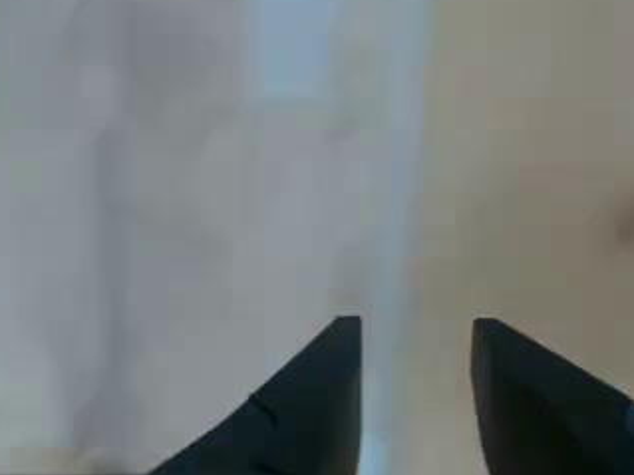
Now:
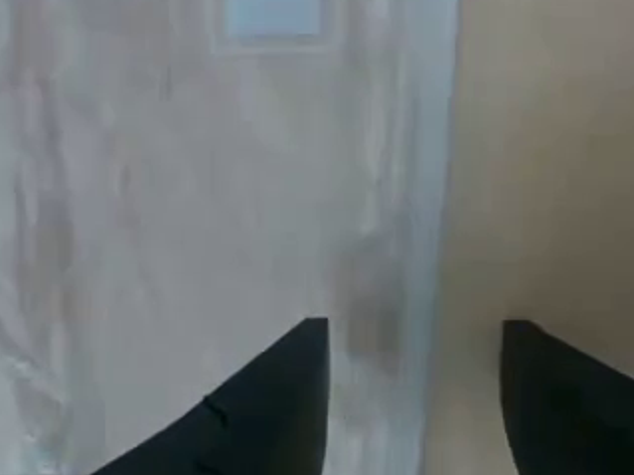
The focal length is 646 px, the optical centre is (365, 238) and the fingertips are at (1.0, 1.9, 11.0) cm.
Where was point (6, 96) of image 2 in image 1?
[70, 141]
